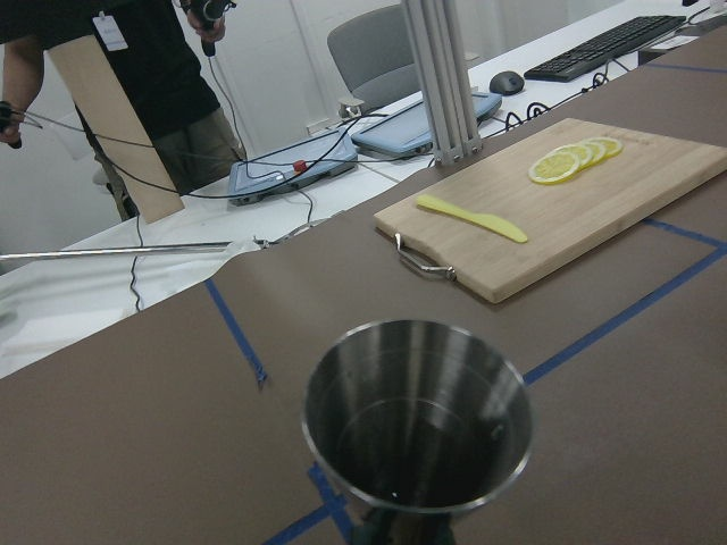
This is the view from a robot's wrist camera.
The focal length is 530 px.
I need to know: is the spot at pixel (458, 73) nearer the camera than the spot at pixel (88, 521) is? (Y/N)
=> N
Which is farther away in this picture, the spot at pixel (710, 110) or the spot at pixel (637, 176)?
=> Probably the spot at pixel (710, 110).
I'm trying to figure out if the spot at pixel (511, 479) or the spot at pixel (415, 122) is closer to the camera. Which?
=> The spot at pixel (511, 479) is closest.
